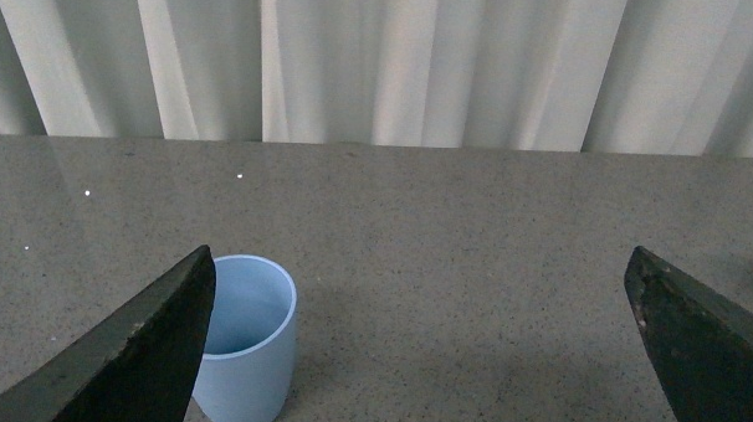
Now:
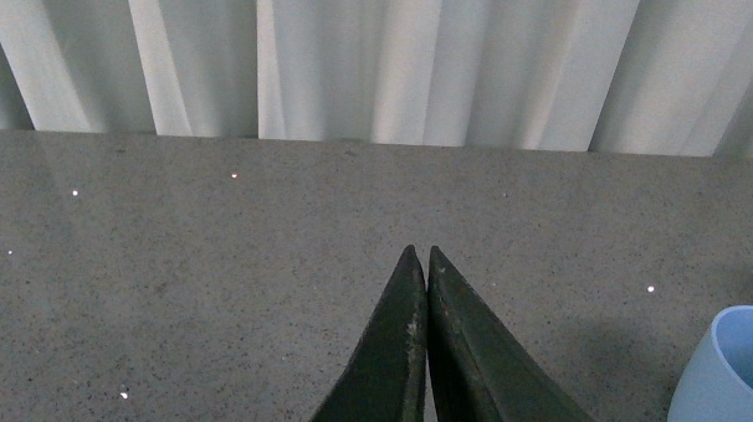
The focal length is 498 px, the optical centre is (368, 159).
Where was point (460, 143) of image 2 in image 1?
[457, 144]
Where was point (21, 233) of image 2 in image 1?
[36, 230]
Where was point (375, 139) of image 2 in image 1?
[375, 141]
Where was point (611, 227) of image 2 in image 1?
[603, 221]
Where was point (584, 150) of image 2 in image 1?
[577, 150]
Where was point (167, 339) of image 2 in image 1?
hidden
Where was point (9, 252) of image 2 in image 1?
[25, 247]
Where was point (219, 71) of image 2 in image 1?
[225, 76]
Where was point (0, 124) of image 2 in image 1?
[14, 130]
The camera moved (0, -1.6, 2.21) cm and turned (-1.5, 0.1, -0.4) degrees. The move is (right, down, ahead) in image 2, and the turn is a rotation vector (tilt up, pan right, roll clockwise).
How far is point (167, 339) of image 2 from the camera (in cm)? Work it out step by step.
Match in image 1: hidden, so can't triangulate
Depth by eye ~ 38.2 cm
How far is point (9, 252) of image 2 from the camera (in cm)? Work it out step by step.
Match in image 1: (25, 247)
Lens distortion: small
With the camera's turn undone = (25, 247) rotated by (1.5, -0.1, 0.4) degrees = (25, 231)
Shift in y = 231 - 252 = -21 px
Pixels from centre = 231 - 159 = 72 px
Depth = (focal length * move down - pixels from centre * move ahead) / shift = (498 * (-1.6) - 72 * 2.21) / (-21) = (-796.8 - 159.12) / (-21) = -955.92 / (-21) = 45.5 cm
